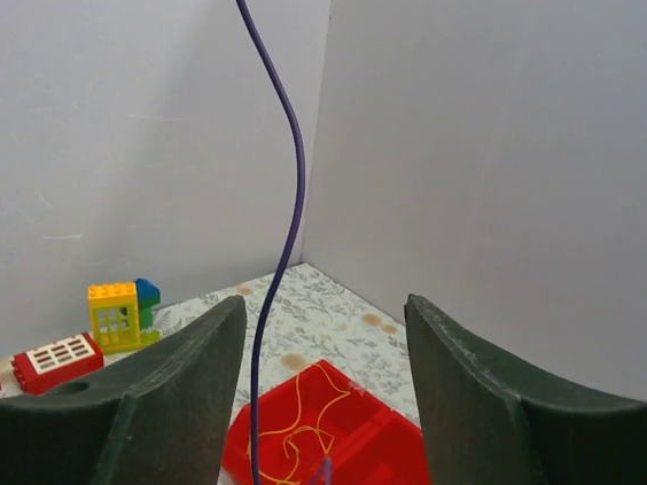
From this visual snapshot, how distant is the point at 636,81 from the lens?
1.707 ft

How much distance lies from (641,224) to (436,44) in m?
0.39

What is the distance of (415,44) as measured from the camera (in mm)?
716

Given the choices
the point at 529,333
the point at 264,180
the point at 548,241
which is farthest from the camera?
the point at 264,180

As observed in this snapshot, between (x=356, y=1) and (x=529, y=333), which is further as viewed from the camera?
(x=356, y=1)

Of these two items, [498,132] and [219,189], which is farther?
[219,189]

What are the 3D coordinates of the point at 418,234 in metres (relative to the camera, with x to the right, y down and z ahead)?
(0.167, -0.014, 0.794)

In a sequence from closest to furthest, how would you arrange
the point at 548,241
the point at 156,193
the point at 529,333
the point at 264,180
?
1. the point at 548,241
2. the point at 529,333
3. the point at 156,193
4. the point at 264,180

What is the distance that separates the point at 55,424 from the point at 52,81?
0.70 metres

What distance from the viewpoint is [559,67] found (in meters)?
0.58

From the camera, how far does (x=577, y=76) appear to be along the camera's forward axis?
562mm

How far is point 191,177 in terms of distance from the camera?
79.8cm

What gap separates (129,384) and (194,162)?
2.481 ft

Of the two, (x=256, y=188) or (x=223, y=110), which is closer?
(x=223, y=110)

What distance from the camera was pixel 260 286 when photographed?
3.029 ft

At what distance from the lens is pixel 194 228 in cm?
84.4

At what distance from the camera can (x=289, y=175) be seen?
36.80 inches

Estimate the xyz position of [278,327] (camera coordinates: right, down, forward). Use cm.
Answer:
(-8.1, 15.2, 80.6)

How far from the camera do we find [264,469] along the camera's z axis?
53.5 centimetres

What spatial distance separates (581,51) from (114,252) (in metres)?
0.75

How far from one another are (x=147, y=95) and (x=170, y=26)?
10.7 centimetres

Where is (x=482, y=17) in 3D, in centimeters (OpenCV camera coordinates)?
(22.4, -31.7, 63.2)

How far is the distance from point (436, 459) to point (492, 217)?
0.63m
